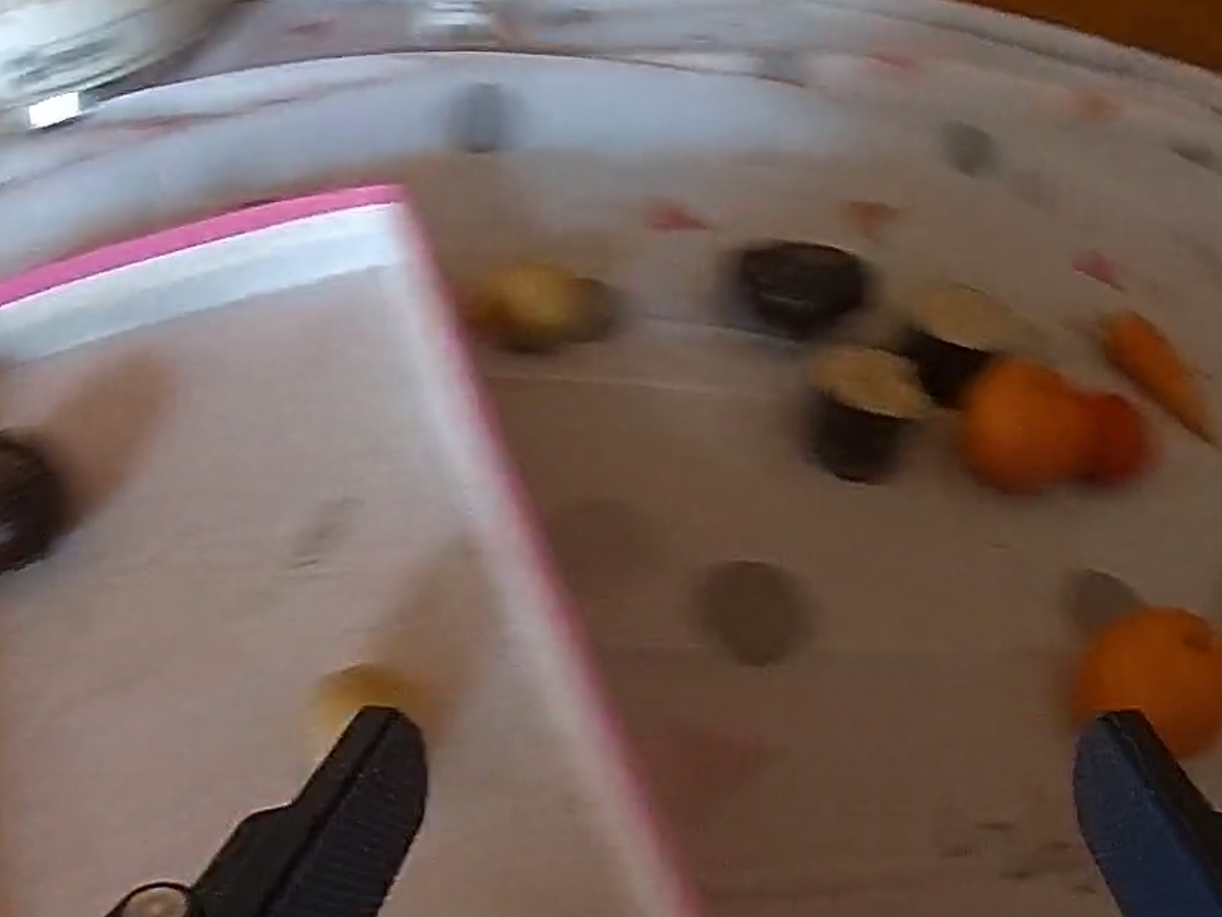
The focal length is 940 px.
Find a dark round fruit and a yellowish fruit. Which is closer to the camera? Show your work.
Dark round fruit: at (5, 479), depth ≈ 18.6 cm
Yellowish fruit: at (529, 307), depth ≈ 26.8 cm
Depths: 18.6 < 26.8
Closer to the camera: dark round fruit
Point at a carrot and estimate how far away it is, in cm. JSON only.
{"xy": [1157, 365], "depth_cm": 32.5}
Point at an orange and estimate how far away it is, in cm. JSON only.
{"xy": [1152, 683], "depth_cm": 20.6}
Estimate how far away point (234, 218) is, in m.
0.26
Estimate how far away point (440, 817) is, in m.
0.18
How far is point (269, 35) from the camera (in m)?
0.41
